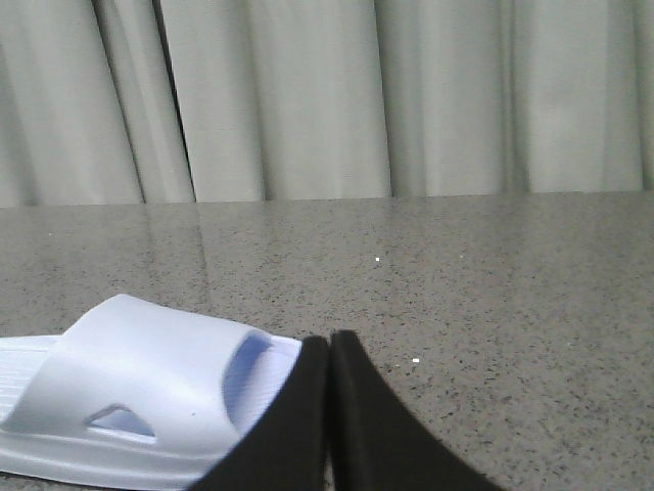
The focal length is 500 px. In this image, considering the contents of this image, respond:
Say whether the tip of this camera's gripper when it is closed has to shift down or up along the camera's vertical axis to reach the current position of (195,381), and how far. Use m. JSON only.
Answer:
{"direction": "down", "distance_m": 0.032}

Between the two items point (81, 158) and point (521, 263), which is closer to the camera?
point (521, 263)

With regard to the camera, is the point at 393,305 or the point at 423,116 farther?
the point at 423,116

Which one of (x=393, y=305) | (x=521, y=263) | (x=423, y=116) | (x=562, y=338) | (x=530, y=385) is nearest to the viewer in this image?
(x=530, y=385)

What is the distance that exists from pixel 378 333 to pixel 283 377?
88 mm

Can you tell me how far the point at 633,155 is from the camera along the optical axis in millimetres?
580

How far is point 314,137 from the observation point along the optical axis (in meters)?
0.635

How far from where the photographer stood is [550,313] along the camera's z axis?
33.8cm

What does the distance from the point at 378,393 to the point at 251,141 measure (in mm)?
585

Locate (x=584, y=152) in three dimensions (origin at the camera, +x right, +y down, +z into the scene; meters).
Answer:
(0.294, -0.095, 0.585)

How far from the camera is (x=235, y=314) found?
36.5cm

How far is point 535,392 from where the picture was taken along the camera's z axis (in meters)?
0.262

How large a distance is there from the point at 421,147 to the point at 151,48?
0.350 meters

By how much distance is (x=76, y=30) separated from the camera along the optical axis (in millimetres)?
618

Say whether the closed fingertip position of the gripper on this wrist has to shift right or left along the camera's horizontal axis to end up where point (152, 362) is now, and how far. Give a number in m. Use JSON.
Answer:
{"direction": "left", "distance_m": 0.080}

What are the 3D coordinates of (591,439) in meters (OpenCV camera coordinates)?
(0.118, 0.093, 0.229)

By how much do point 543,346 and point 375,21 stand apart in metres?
0.424

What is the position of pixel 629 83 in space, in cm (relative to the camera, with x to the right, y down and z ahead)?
(33.0, -16.7, 55.7)

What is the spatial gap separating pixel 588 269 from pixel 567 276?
0.075 ft

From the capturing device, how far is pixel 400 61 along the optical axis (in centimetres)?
58.9

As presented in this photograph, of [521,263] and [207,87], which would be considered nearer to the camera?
[521,263]

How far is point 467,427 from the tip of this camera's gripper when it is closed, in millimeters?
152

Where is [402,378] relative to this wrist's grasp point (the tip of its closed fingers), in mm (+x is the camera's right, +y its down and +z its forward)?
(39, 49, 163)

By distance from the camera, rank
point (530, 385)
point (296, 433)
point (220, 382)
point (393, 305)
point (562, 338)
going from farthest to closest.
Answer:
point (393, 305) → point (562, 338) → point (530, 385) → point (220, 382) → point (296, 433)

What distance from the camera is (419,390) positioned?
0.270 metres

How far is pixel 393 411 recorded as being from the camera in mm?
80

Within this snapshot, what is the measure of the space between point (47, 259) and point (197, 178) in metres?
0.214
